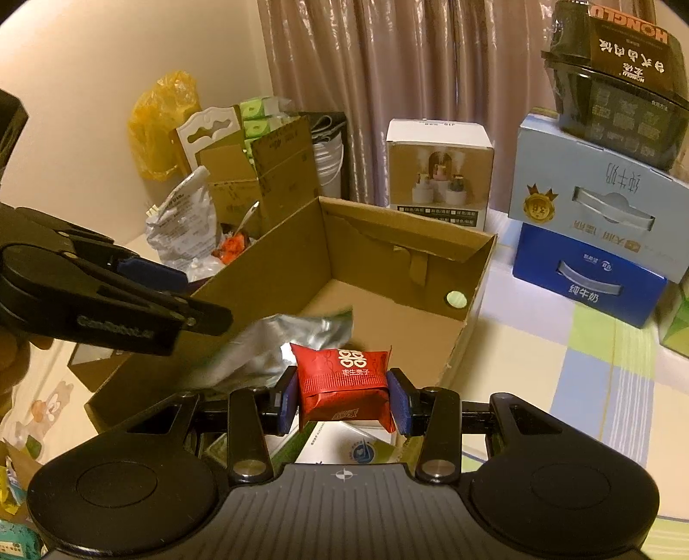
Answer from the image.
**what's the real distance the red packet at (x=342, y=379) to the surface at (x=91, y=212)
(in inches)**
approx 60.0 in

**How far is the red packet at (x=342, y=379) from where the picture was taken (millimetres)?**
129 mm from the camera.

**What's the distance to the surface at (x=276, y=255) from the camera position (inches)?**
I'd say 13.6 in.

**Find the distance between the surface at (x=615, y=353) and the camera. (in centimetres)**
The depth is 29.8 cm.

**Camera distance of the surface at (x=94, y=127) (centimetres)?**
Looks like 92.0 cm.

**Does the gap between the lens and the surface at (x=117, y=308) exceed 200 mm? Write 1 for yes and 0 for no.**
0

